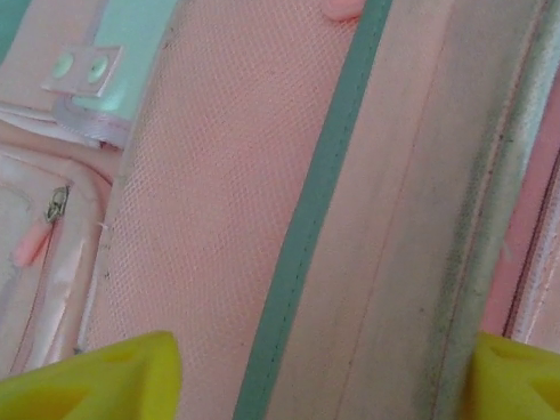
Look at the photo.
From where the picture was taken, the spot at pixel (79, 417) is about 6.4 centimeters away.
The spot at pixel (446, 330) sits 8.2 centimeters from the camera.
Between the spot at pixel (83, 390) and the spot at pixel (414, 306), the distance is 6.1 centimeters.
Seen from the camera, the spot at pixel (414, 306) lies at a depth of 9.0 centimeters.
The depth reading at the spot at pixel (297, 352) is 10.7 centimeters.
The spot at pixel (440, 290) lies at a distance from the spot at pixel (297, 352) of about 3.9 centimeters.
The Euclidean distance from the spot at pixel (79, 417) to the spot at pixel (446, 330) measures 6.1 centimeters.
